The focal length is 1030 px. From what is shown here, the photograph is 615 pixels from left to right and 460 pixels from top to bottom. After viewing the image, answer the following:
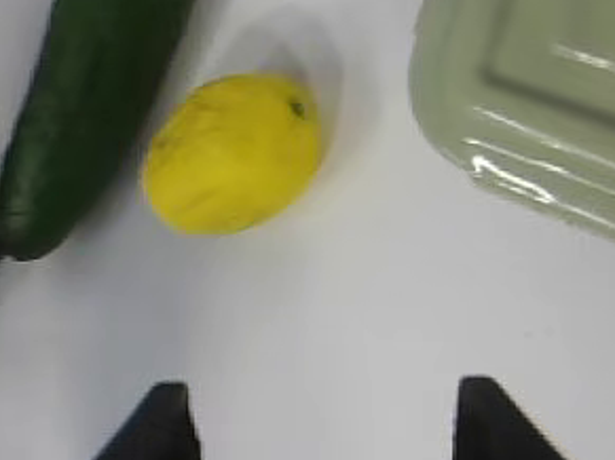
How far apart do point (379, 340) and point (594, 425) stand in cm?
7.7

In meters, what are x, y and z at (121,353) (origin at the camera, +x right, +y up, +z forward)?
(-0.075, -0.050, 0.422)

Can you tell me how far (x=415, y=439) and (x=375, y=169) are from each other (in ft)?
0.297

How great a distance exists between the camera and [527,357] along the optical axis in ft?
1.036

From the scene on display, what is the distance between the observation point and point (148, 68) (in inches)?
14.92

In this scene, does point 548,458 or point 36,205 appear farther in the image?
point 36,205

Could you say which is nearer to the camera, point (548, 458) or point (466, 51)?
point (548, 458)

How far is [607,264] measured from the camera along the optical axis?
0.984 ft

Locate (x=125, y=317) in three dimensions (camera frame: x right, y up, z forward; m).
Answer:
(-0.073, -0.035, 0.420)

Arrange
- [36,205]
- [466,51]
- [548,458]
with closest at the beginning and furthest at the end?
[548,458], [466,51], [36,205]

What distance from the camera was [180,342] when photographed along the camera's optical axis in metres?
0.403

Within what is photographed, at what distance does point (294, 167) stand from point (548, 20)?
0.113 metres

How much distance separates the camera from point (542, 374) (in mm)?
313

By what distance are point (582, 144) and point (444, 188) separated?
0.091 m

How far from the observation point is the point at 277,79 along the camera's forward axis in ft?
1.114

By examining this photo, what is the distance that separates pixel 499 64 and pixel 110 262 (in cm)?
21.8

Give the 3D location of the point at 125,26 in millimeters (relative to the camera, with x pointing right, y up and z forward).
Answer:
(-64, 72, 367)

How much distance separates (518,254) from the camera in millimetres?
316

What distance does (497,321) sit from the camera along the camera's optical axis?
0.321 metres

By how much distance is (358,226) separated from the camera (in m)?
0.351

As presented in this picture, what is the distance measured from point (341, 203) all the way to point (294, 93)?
0.138 ft

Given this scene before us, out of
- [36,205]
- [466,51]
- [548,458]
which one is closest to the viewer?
[548,458]
